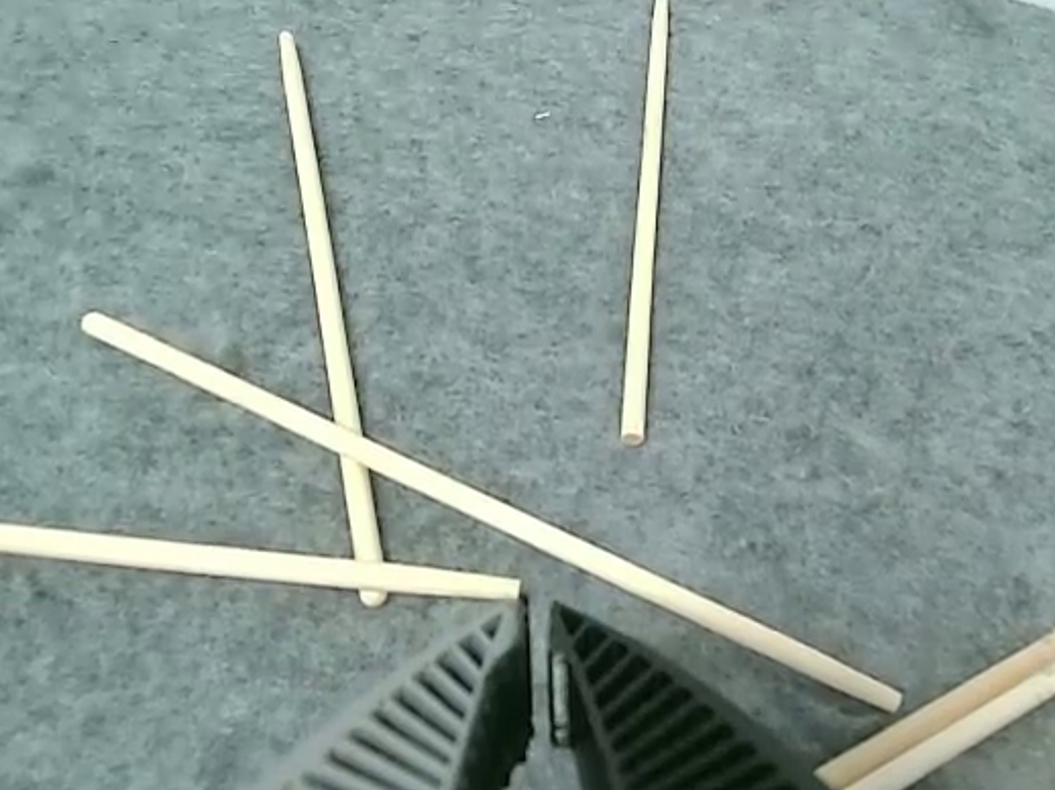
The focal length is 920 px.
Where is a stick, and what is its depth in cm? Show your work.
Location: (145, 347)
Opposite edges: (84, 320), (899, 704)
Size in pixels = sqrt((899 - 84)^2 + (704 - 320)^2) = 901 px
True size ≈ 20.2 cm
Depth = focal length * true size / size in pixels = 920 * 20.2 / 901 = 20.6 cm
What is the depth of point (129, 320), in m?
0.217
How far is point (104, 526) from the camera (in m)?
0.189
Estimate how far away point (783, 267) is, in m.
0.255
